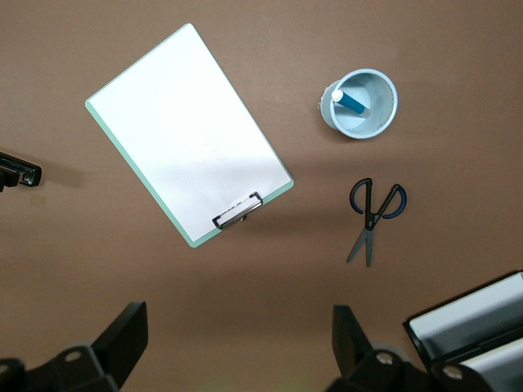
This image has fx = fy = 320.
Work out whether, in its camera frame, the gripper shifts up or down to point straight at the blue marker near column 353, row 102.
=> up
The blue marker near column 353, row 102: left or right of the hand?
=> right
Is the scissors near column 371, row 221 positioned less than 20 cm from the arm's fingertips? (yes/no)
=> No
Would the blue marker near column 353, row 102 remain out ahead of the end effector after it moves 50 cm forward? (yes/no)
=> No
